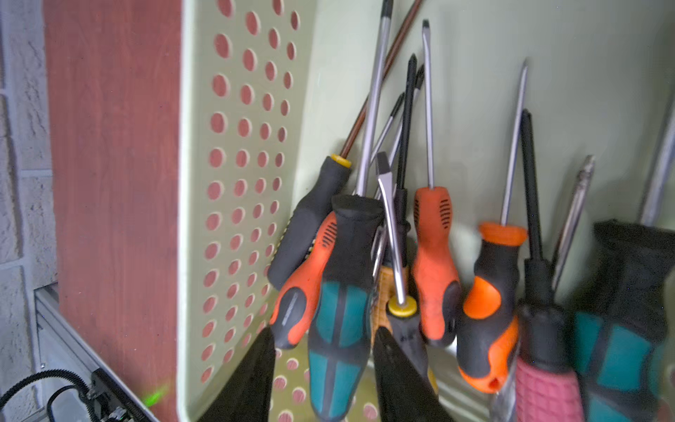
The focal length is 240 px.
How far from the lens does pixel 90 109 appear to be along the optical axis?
0.297 meters

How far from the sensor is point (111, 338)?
0.349 m

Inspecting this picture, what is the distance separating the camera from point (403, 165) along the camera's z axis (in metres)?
0.138

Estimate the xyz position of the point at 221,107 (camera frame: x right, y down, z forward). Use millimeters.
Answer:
(-47, -42, 109)

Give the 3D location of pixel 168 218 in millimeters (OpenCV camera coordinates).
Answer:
(-168, 13, 256)

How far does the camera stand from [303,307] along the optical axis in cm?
13.8

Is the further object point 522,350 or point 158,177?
point 158,177

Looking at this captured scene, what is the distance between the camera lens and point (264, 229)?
0.156 metres

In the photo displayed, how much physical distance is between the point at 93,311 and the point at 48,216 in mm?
215

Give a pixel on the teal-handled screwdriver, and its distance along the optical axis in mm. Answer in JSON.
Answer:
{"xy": [340, 329], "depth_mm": 108}

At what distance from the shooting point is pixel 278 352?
18.4 centimetres

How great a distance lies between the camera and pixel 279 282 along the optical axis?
0.523 feet

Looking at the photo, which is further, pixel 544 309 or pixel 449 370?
pixel 449 370

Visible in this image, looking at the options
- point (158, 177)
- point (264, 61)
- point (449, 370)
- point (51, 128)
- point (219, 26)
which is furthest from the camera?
point (51, 128)

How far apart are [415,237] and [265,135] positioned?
10.6 centimetres

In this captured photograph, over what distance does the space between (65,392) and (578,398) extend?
2.077 feet

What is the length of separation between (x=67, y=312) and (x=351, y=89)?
0.579 m

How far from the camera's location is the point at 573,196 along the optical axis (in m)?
0.112
